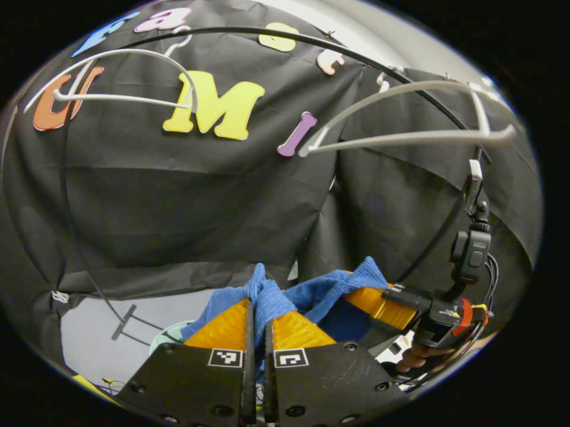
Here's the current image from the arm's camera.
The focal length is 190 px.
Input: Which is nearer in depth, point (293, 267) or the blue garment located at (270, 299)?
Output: blue garment located at (270, 299)
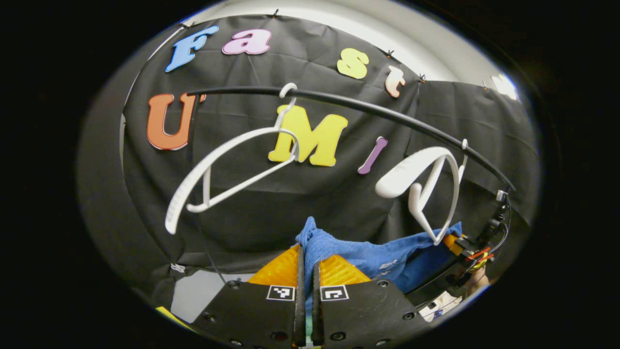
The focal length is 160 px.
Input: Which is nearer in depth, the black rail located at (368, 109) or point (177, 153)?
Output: black rail located at (368, 109)
